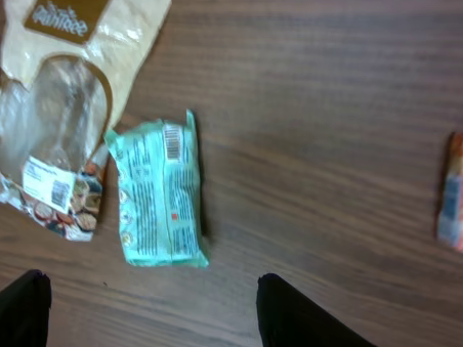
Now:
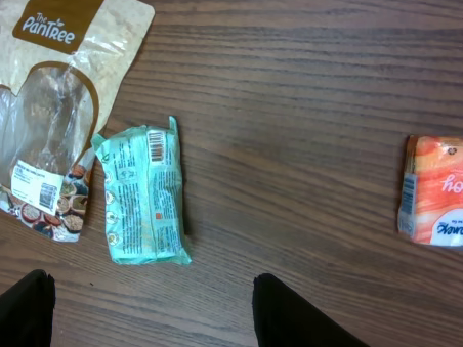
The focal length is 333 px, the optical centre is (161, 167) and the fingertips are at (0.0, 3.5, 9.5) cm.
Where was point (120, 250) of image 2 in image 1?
[135, 252]
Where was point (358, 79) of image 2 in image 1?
[394, 70]
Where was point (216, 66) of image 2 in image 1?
[237, 56]
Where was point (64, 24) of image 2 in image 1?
[74, 13]
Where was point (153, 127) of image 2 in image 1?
[169, 122]
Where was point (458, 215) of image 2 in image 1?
out of view
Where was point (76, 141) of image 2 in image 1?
[89, 137]
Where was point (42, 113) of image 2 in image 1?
[54, 108]
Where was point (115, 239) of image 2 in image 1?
[129, 239]
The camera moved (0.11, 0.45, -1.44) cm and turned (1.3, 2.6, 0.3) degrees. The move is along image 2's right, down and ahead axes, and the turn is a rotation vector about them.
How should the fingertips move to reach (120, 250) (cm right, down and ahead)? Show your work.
Match in image 1: (135, 252)
Lens distortion: small, but the point shifts too little to triangulate reliably
Depth ≈ 28.9 cm
Right of the camera = (x - centre x) · depth / focal length = (120 - 161) · 28.9 / 333 = -3.6 cm
Down from the camera = (y - centre y) · depth / focal length = (250 - 167) · 28.9 / 333 = 7.2 cm
From the fingertips = (right, down, depth) - fingertips = (-3.6, 7.2, 28.9) - (0.0, 3.5, 9.5) = (-3.6, 3.7, 19.4) cm
Is that point where the fingertips would close? no
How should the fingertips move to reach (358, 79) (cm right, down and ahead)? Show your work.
Match in image 1: (394, 70)
Lens distortion: small, but the point shifts too little to triangulate reliably
Depth ≈ 24.6 cm
Right of the camera ≈ 14.7 cm
Down from the camera ≈ -6.6 cm
From the fingertips = (right, down, depth) - fingertips = (14.7, -6.6, 24.6) - (0.0, 3.5, 9.5) = (14.7, -10.1, 15.1) cm
Is that point where the fingertips would close? no
